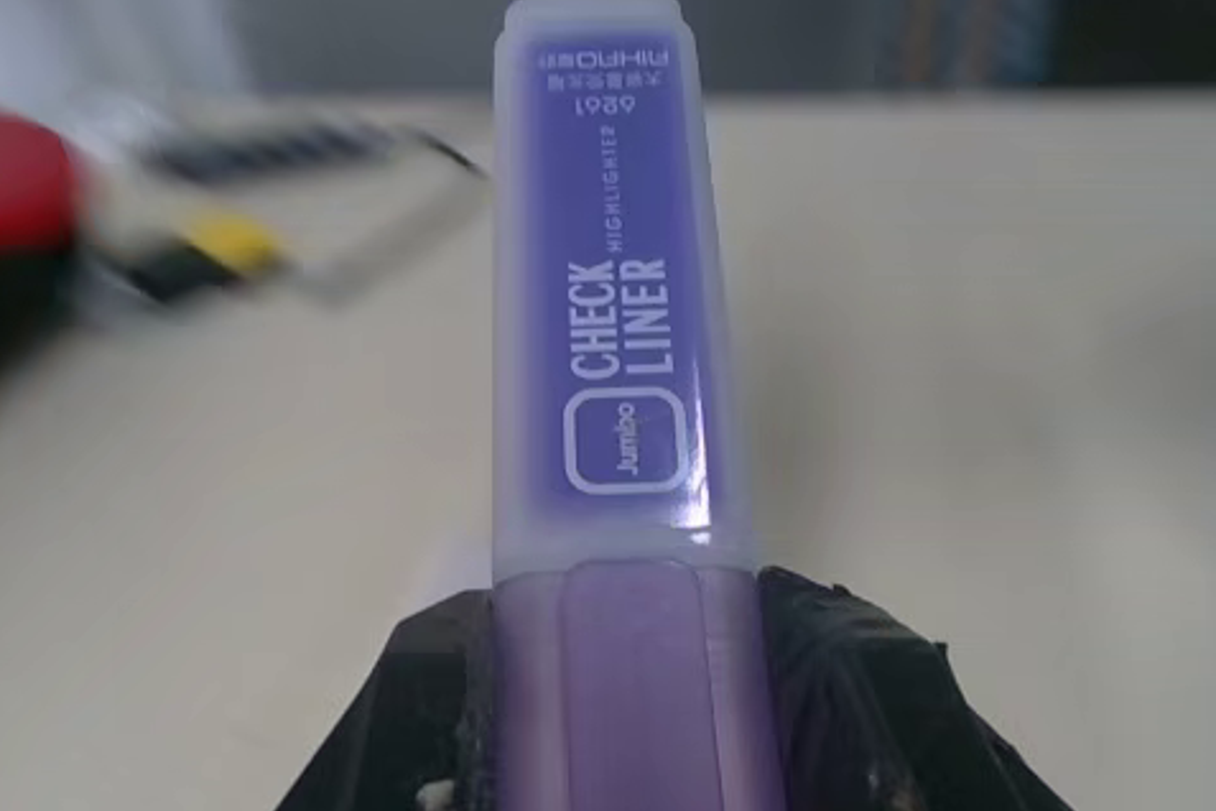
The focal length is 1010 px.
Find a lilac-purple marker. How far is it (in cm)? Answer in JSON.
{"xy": [641, 804], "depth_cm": 8.2}
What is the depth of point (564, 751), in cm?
8.6
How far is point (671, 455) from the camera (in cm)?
9.9
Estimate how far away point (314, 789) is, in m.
0.07
